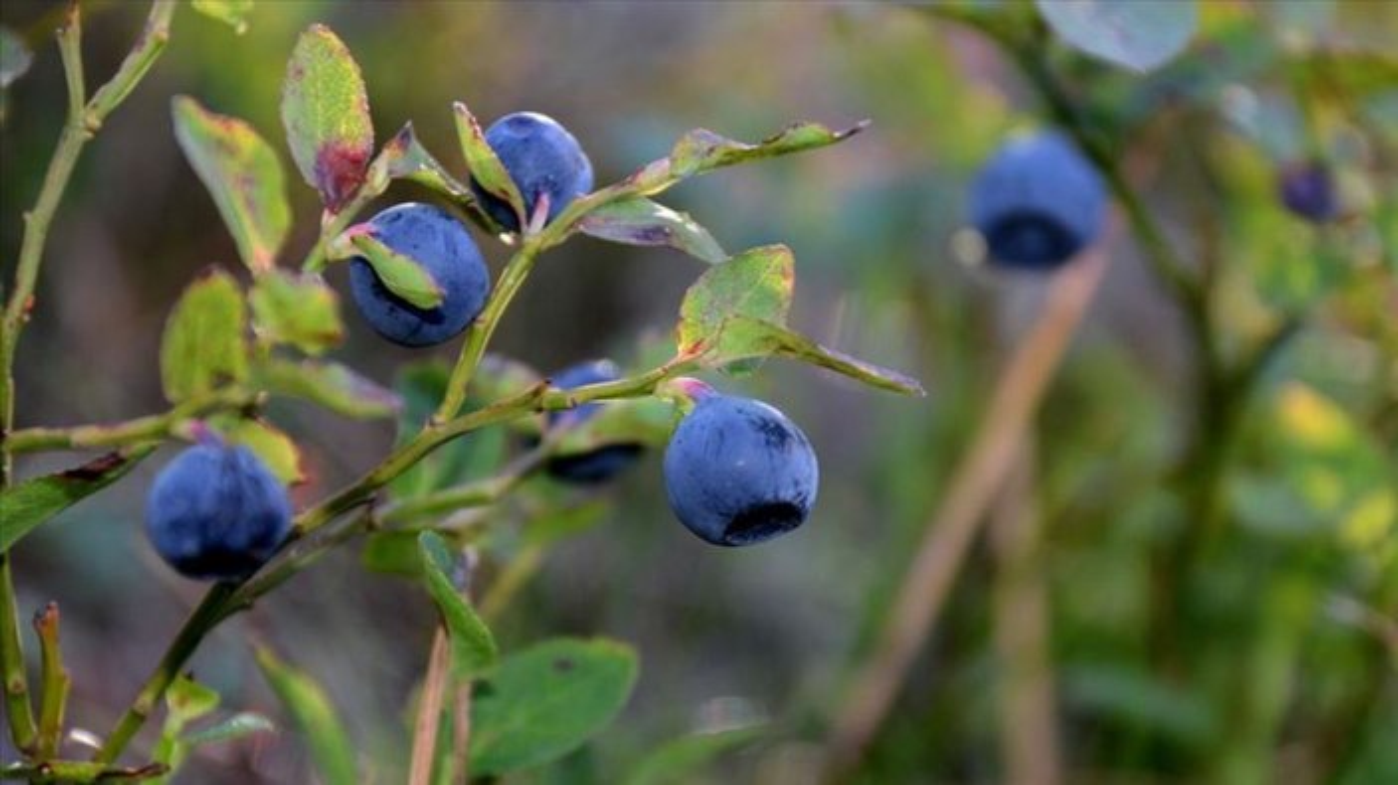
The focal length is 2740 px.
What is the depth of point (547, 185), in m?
0.15
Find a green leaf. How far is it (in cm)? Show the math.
Pixel: (798, 348)
Edges: (718, 334), (925, 392)
Apparent span = √((925 - 718)² + (392 - 334)²) = 215 px
True span ≈ 1.1 cm
Distance from the camera = focal length × true span / apparent span = 2740 × 1.1 / 215 = 14.0 cm
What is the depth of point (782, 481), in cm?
14.1
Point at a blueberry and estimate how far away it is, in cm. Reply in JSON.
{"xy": [738, 471], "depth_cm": 14.0}
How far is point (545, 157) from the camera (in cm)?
14.7
